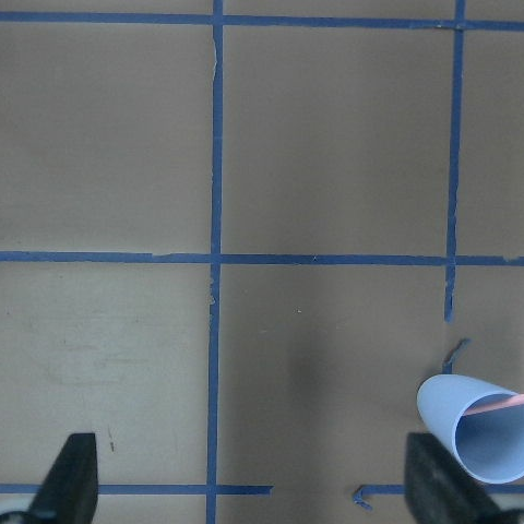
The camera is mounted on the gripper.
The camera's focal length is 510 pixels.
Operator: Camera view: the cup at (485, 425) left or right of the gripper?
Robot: right
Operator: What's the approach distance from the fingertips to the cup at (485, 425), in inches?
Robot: 12.2 in
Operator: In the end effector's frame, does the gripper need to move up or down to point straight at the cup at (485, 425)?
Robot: down
